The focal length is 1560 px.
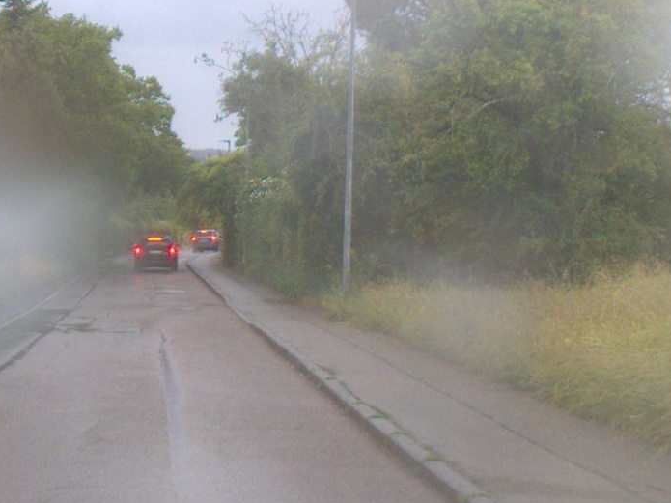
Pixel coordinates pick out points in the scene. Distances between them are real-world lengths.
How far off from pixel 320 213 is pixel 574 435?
25.1 meters

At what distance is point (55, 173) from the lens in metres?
61.7

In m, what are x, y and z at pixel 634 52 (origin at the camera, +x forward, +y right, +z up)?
(26.43, 4.93, 3.14)

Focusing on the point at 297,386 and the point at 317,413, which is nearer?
the point at 317,413

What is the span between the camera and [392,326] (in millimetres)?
23988

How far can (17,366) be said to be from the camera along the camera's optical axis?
19.3 metres

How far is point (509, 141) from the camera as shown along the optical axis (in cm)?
2724

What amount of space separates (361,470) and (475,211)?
17855 millimetres

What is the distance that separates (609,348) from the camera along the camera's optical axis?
1219 centimetres

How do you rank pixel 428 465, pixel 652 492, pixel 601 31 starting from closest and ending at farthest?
pixel 652 492 → pixel 428 465 → pixel 601 31

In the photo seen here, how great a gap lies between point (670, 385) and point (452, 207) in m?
18.8

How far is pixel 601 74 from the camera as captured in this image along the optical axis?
25.8m

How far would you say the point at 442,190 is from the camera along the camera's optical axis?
94.5ft

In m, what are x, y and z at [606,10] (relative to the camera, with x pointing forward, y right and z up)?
(26.34, 4.47, 3.81)

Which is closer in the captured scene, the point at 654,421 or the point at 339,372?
the point at 654,421

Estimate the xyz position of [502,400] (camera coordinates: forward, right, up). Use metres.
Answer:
(14.17, 1.48, -1.27)

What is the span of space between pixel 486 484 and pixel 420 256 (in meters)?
26.7

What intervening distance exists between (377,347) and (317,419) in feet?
22.1

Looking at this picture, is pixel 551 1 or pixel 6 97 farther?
pixel 6 97

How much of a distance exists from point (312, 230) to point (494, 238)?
907cm

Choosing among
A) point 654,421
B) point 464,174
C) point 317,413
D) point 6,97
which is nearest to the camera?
point 654,421

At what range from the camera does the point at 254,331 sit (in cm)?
2624

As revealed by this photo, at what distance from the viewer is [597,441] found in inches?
452
